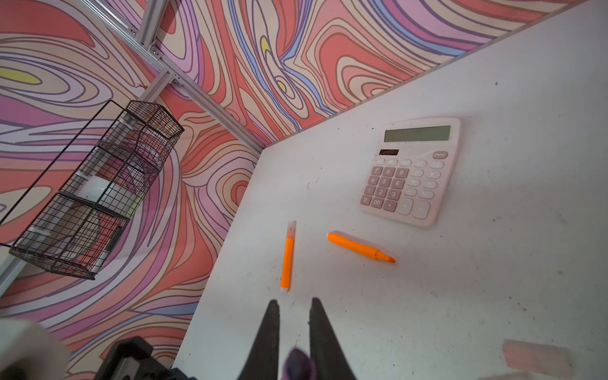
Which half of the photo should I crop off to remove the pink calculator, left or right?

Right

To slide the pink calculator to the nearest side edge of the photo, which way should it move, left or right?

Right

